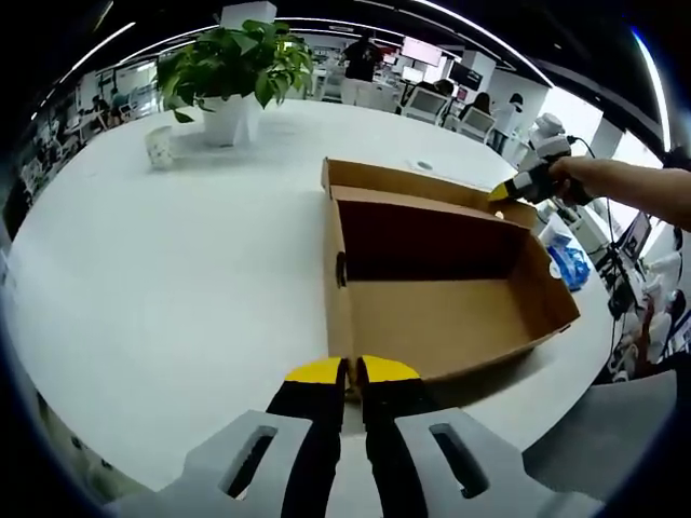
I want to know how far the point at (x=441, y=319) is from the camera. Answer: 23.5 centimeters
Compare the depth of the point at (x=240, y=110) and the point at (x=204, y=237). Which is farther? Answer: the point at (x=240, y=110)
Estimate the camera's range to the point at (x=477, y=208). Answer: 37.8 centimeters
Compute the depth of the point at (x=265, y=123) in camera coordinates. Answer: 54.9 centimeters
